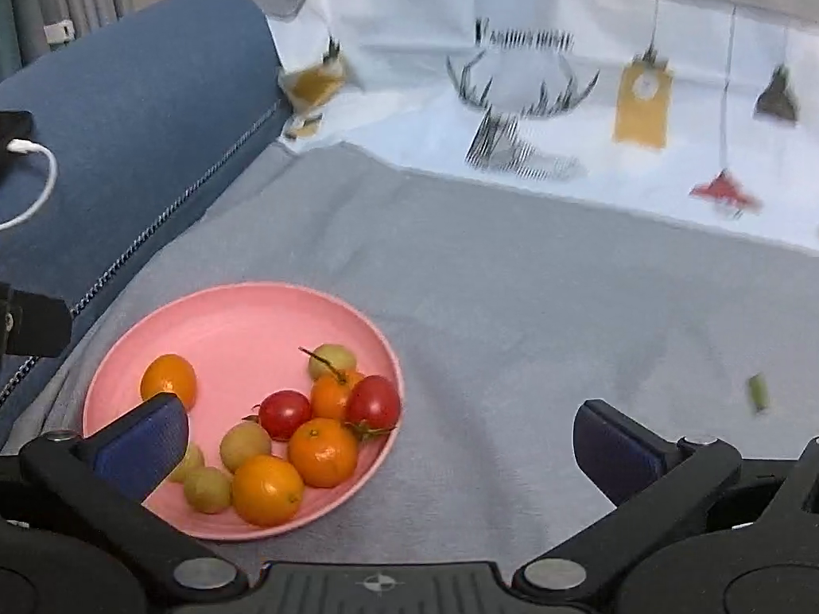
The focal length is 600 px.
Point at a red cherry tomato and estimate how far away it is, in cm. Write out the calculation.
Position in the image: (283, 409)
Edge pixels: (265, 430), (302, 394)
Size in the image = sqrt((302 - 265)^2 + (430 - 394)^2) = 52 px
True size: about 3.0 cm
Depth = focal length * true size / size in the image = 600 * 3.0 / 52 = 34.6 cm
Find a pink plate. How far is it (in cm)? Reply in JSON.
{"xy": [238, 337], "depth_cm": 40.1}
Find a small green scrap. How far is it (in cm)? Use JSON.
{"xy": [755, 383], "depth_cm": 35.2}
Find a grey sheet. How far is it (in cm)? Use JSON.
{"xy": [517, 308], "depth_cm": 43.2}
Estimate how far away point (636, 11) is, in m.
0.563
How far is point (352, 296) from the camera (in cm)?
44.7
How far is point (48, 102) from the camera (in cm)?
40.1
